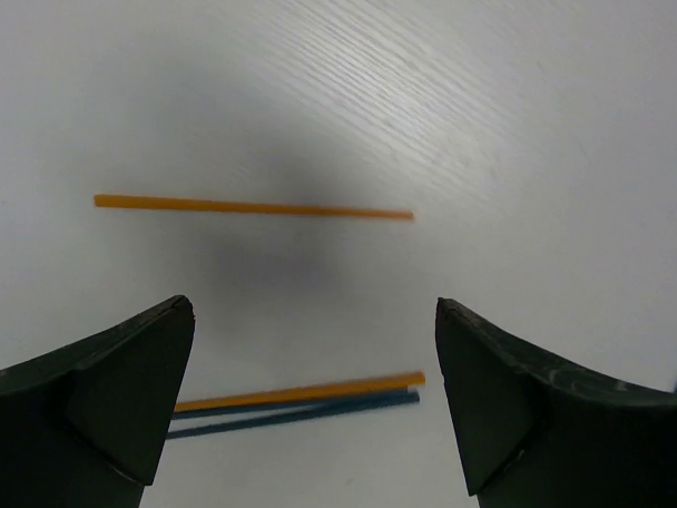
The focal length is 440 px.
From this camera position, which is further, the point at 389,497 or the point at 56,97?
the point at 389,497

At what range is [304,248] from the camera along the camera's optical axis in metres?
0.27

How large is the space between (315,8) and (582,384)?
22.5cm

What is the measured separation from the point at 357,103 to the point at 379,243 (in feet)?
0.27

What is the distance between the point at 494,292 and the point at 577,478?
0.736 feet

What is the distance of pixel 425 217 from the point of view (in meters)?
0.27

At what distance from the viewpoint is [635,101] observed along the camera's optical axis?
249mm

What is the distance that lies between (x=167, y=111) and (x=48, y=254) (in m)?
0.12

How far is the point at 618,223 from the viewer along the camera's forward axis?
26.9 cm

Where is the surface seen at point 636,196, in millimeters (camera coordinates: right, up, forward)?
(179, 34, 264)

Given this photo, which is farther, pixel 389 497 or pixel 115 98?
pixel 389 497

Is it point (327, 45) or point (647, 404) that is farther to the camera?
point (327, 45)

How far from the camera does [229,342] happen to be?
0.942 feet

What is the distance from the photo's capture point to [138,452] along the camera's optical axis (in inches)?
4.19

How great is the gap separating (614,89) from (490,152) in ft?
0.24

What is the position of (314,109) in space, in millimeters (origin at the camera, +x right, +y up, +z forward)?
(-14, 81, 246)

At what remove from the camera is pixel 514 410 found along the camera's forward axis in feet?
0.28

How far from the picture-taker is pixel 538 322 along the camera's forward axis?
287mm

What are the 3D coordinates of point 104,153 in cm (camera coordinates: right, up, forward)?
(-13.7, 5.9, 25.0)

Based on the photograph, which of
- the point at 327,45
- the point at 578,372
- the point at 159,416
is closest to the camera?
the point at 578,372

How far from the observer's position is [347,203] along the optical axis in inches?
10.31

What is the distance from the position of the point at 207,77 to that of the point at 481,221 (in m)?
0.18

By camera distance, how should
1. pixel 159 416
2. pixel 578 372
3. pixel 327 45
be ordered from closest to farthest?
pixel 578 372 → pixel 159 416 → pixel 327 45
